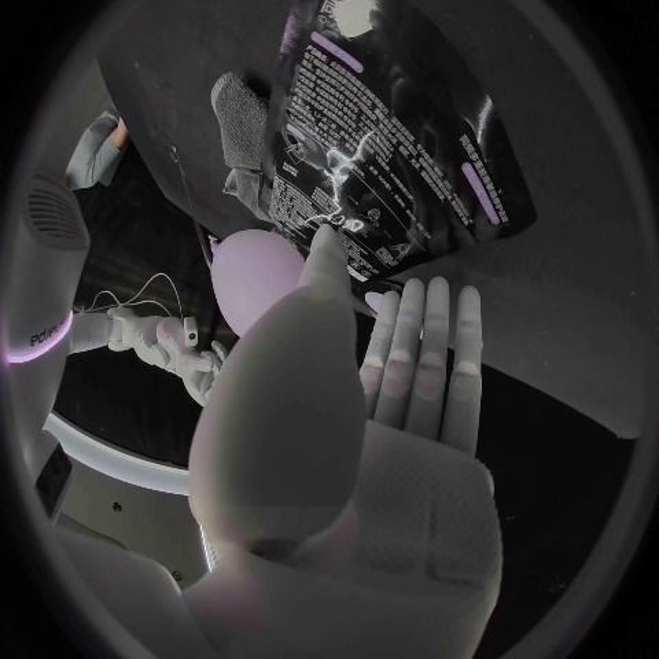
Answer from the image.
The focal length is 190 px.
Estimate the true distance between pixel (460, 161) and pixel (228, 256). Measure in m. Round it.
0.28
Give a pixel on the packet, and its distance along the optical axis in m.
(390, 131), 0.07 m
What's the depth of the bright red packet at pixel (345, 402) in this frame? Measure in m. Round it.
Not found.
